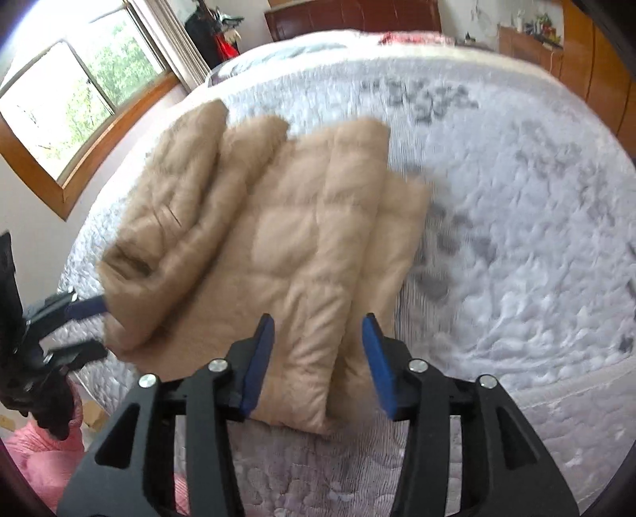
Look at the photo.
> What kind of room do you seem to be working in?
A bedroom
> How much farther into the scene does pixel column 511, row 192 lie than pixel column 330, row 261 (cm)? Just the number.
2.5
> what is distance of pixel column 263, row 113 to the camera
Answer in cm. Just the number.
38.0
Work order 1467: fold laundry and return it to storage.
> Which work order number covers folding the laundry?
Work order 1467
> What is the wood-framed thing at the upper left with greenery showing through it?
It is a window looking out onto green foliage.
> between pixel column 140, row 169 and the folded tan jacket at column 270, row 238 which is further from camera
pixel column 140, row 169
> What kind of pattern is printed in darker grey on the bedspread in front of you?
Leaves or flowers
